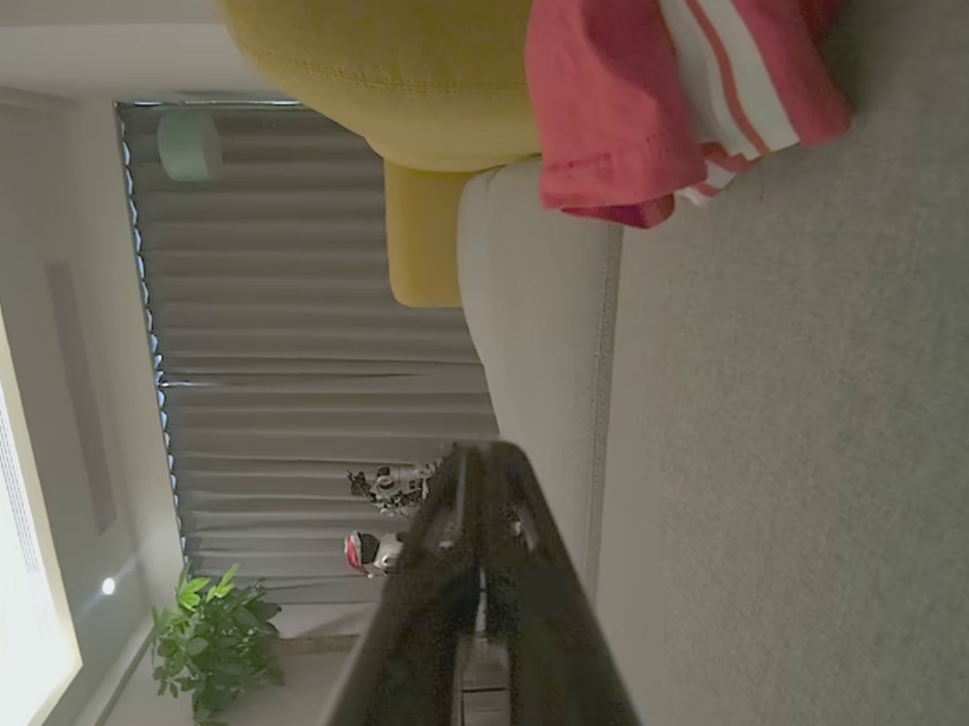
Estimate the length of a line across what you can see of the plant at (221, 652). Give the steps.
True span ≈ 64.9 cm
Endpoints: (175, 594), (250, 689)
Span in the image = √((250 - 175)² + (689 - 594)²) = 121 px
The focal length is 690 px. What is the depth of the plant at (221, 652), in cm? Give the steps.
Distance = focal length · true span / span in the image = 690 · 64.9 / 121 = 370.1 cm
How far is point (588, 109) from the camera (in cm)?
22.2
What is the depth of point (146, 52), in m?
2.136
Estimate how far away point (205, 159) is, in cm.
338.1
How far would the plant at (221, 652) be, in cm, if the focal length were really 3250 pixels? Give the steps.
Distance = focal length · true span / span in the image = 3250 · 64.9 / 121 = 1743.2 cm
